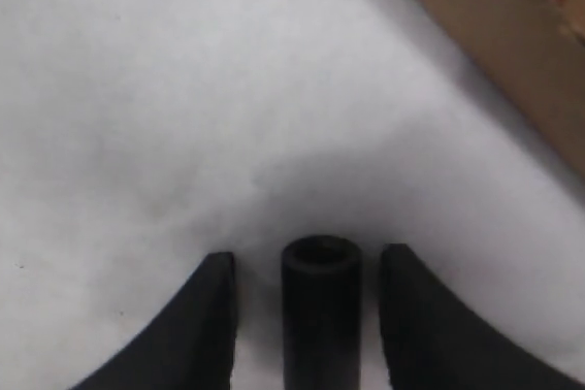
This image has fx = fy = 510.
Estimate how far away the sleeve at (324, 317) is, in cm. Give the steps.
Actual span ≈ 1.6 cm
Edges: (283, 317), (360, 317)
Span in pixels = 360 − 283 = 77 px
Depth = focal length × actual span ÷ span in pixels = 510 × 1.6 ÷ 77 = 10.6 cm
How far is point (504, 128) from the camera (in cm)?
12.1
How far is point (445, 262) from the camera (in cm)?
12.7
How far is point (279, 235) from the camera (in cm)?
12.3
